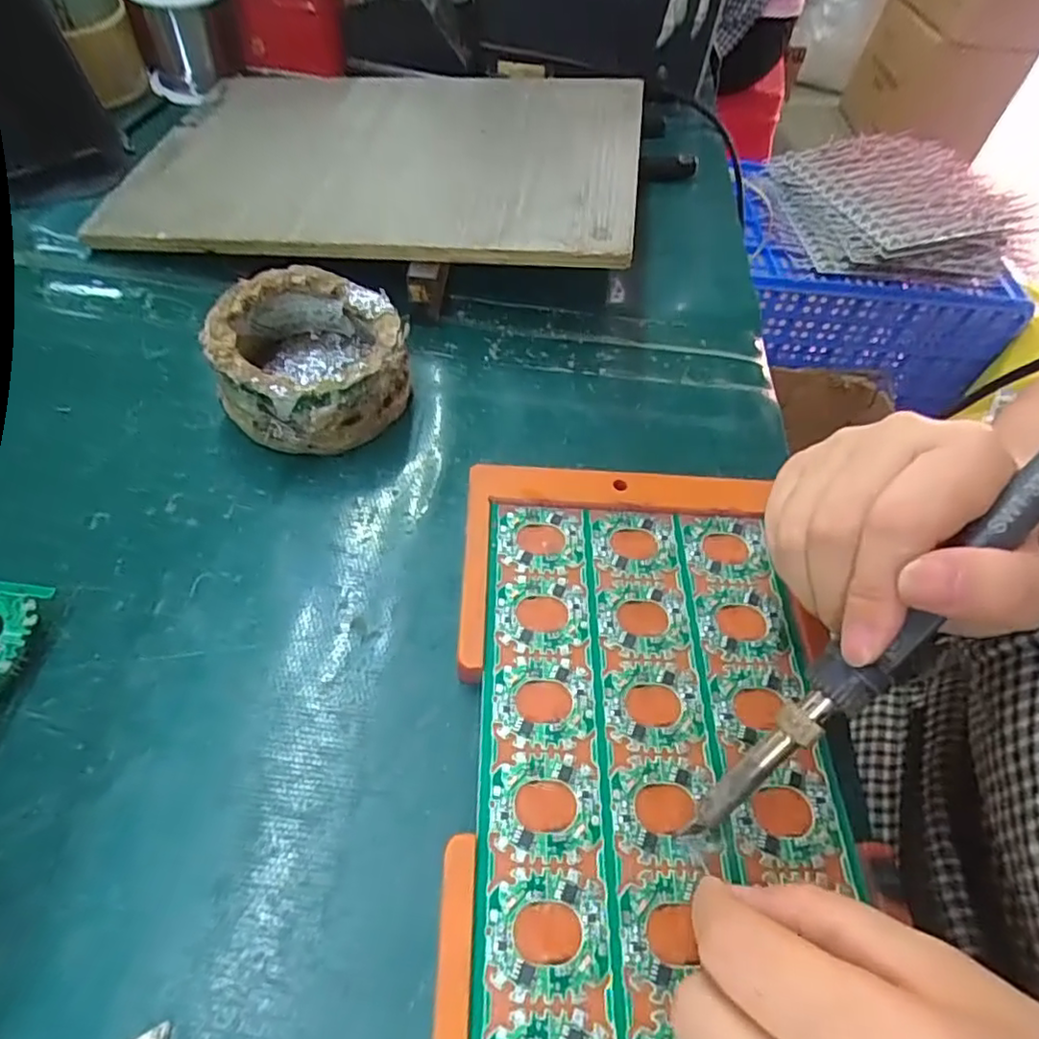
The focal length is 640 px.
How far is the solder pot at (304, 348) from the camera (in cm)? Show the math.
Opposite edges: (202, 353), (409, 353)
Actual size ≈ 9.5 cm
Size in pixels = 409 - 202 = 207 px
Depth = focal length * actual size / size in pixels = 640 * 9.5 / 207 = 29.4 cm
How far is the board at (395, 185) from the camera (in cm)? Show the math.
Opposite edges: (85, 221), (636, 232)
Actual size ≈ 33.3 cm
Size in pixels = sqrt((636 - 85)^2 + (232 - 221)^2) = 551 px
Depth = focal length * actual size / size in pixels = 640 * 33.3 / 551 = 38.7 cm
